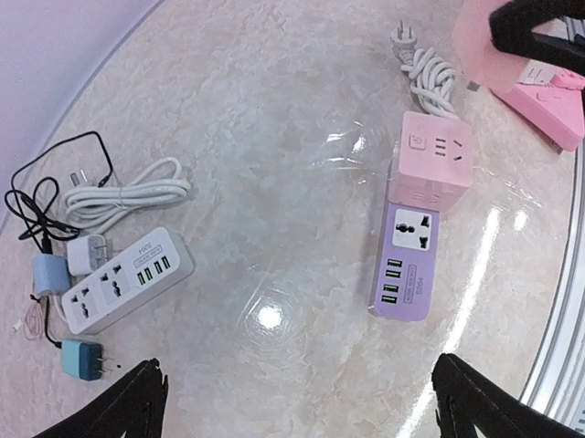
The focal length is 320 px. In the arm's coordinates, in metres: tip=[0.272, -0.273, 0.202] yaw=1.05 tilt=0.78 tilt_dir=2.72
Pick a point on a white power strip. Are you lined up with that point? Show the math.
White power strip: at (157, 262)
Going straight down, the gripper lands at: (318, 342)
Offset right in the picture ~ -0.148 m
Offset up in the picture ~ 0.073 m
Picture right, in the arm's axes = (cos(yaw), sin(yaw)) = (cos(1.05), sin(1.05)) = (0.498, 0.867)
Picture up, in the arm's axes = (-sin(yaw), cos(yaw)) = (-0.867, 0.498)
Move = offset right * picture right + offset up * picture up = -0.148 * (0.498, 0.867) + 0.073 * (-0.867, 0.498) = (-0.137, -0.092) m
New position = tip + move = (0.272, -0.273) + (-0.137, -0.092) = (0.135, -0.365) m
Distance to move = sqrt((-0.137)**2 + (-0.092)**2) = 0.165 m
Lined up (within 0.02 m)? 0.165 >= 0.02, so no
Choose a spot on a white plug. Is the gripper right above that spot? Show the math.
White plug: at (88, 250)
Going straight down, the gripper lands at: (318, 342)
Offset right in the picture ~ -0.237 m
Offset up in the picture ~ 0.084 m
Picture right, in the arm's axes = (cos(yaw), sin(yaw)) = (cos(1.05), sin(1.05)) = (0.498, 0.867)
Picture up, in the arm's axes = (-sin(yaw), cos(yaw)) = (-0.867, 0.498)
Move = offset right * picture right + offset up * picture up = -0.237 * (0.498, 0.867) + 0.084 * (-0.867, 0.498) = (-0.191, -0.164) m
New position = tip + move = (0.272, -0.273) + (-0.191, -0.164) = (0.081, -0.437) m
Distance to move = sqrt((-0.191)**2 + (-0.164)**2) = 0.252 m
Lined up (within 0.02 m)? 0.252 >= 0.02, so no
